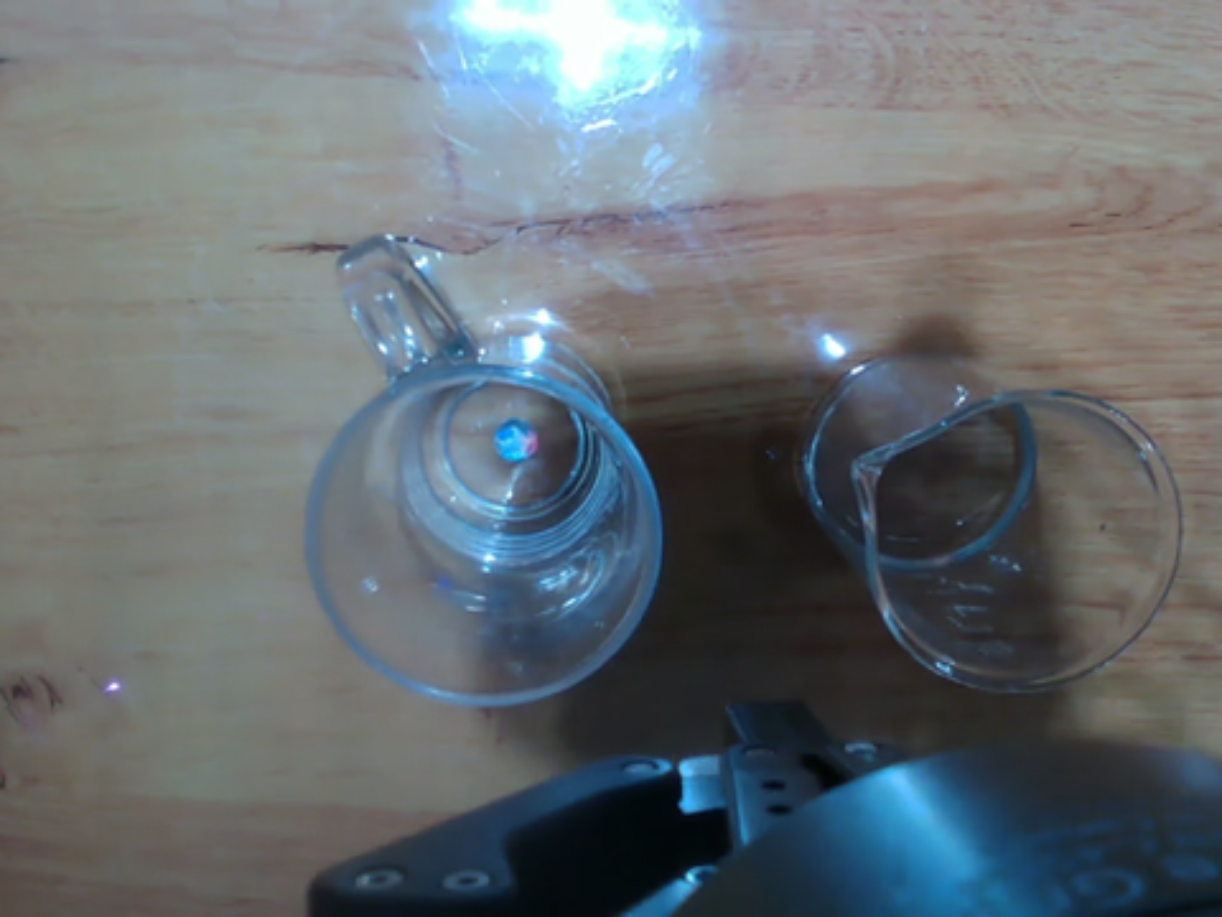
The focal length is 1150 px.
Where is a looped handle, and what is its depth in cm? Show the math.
Pixel: (403, 317)
Edges: (362, 335), (437, 287)
Apparent span = √((437 - 362)² + (335 - 287)²) = 89 px
Real span ≈ 3.2 cm
Distance = focal length × real span / apparent span = 1150 × 3.2 / 89 = 41.3 cm
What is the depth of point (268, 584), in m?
0.434
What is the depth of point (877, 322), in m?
0.409
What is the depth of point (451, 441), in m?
0.408
